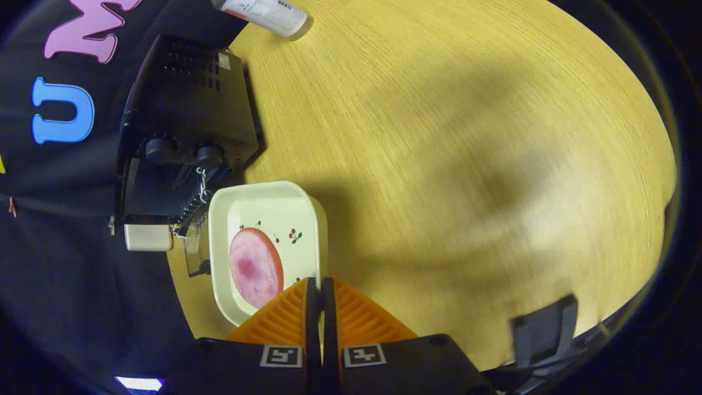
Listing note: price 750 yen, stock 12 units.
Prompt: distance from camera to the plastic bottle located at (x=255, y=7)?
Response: 20.5 cm

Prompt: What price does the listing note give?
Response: 750 yen

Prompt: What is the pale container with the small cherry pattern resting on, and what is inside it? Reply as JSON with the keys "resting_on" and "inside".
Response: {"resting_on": "wooden tabletop", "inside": "pink round item with a red edge"}

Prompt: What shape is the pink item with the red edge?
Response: It is oval or roughly round.

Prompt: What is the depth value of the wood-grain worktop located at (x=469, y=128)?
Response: 17.6 cm

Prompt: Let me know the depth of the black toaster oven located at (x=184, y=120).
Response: 21.0 cm

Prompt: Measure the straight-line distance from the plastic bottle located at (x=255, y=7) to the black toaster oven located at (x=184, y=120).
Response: 19.7 cm

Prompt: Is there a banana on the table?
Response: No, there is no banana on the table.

